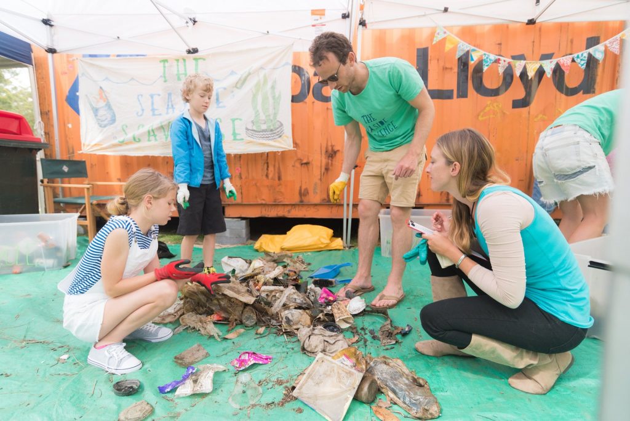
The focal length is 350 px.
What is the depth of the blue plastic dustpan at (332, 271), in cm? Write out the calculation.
Endpoints: (308, 277), (351, 263)
Physical size ≈ 36.8 cm
Size in the image = √((351 − 308)² + (277 − 263)²) = 45 px
Distance from the camera = focal length × physical size ÷ size in the image = 350 × 36.8 ÷ 45 = 286.2 cm
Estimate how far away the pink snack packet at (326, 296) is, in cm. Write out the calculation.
Endpoints: (318, 298), (337, 298)
Physical size ≈ 12.4 cm
Size in the image = 337 − 318 = 19 px
Distance from the camera = focal length × physical size ÷ size in the image = 350 × 12.4 ÷ 19 = 228.4 cm
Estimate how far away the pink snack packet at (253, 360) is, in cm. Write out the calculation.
Endpoints: (232, 366), (271, 356)
Physical size ≈ 19.1 cm
Size in the image = √((271 − 232)² + (366 − 356)²) = 40 px
Distance from the camera = focal length × physical size ÷ size in the image = 350 × 19.1 ÷ 40 = 167.1 cm
